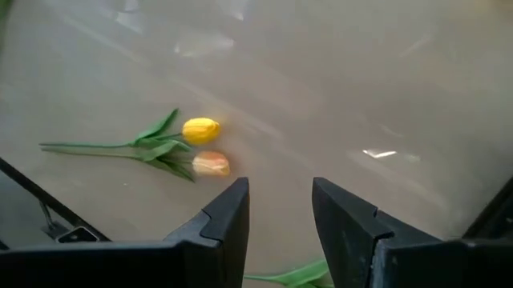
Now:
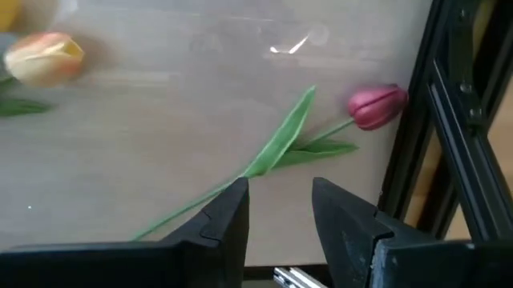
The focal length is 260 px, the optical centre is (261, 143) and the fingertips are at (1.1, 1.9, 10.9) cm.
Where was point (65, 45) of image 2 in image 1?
[223, 166]
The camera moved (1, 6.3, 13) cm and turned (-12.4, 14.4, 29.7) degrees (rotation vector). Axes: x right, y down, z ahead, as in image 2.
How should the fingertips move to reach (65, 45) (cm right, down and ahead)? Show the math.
In image 1: (223, 166)
Lens distortion: small
Corrected for the turn = (223, 166) rotated by (12.4, -14.4, -29.7) degrees = (158, 146)
Parallax in y = 146 - 45 = 101 px
Pixels from centre = 146 - 143 = 3 px
Depth = (focal length × move down - pixels from centre × move ahead) / parallax = (260 × 6.3 - 3 × 13) / 101 = (1638 - 39) / 101 = 1599 / 101 = 15.8 cm
Right of the camera ≈ -12.1 cm
Down from the camera ≈ -6.1 cm
Offset = (right, down, depth) - fingertips = (-12.1, -6.1, 15.8) - (1.1, 1.9, 10.9) = (-13.2, -8.0, 4.9) cm
Would closing now pinch that exact spot? no
